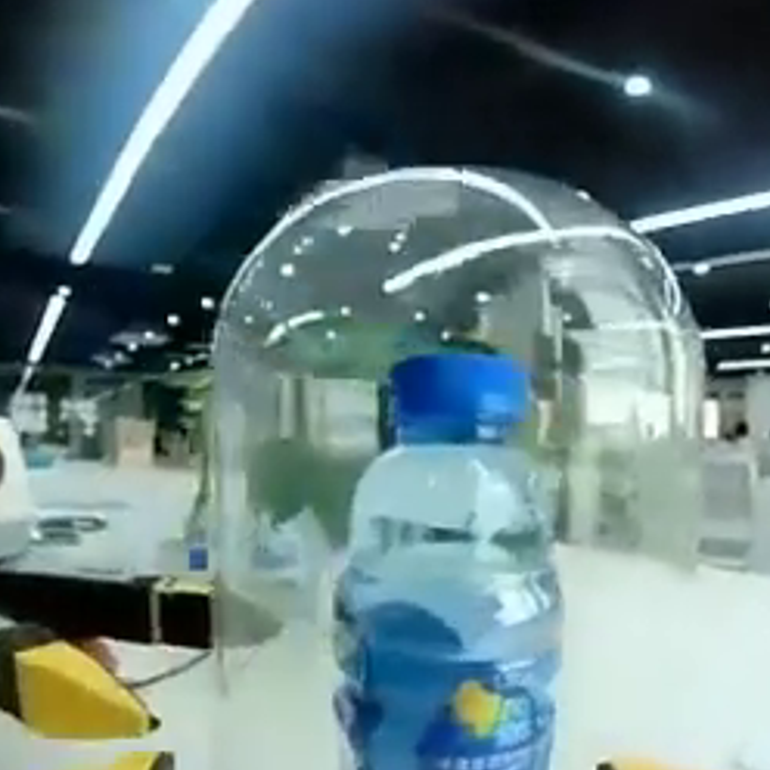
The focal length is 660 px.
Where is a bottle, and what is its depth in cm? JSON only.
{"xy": [451, 656], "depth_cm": 16.5}
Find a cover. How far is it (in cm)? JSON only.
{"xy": [439, 414], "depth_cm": 18.1}
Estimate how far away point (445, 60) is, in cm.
274.8
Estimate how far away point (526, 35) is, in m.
2.504
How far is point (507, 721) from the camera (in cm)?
16.5
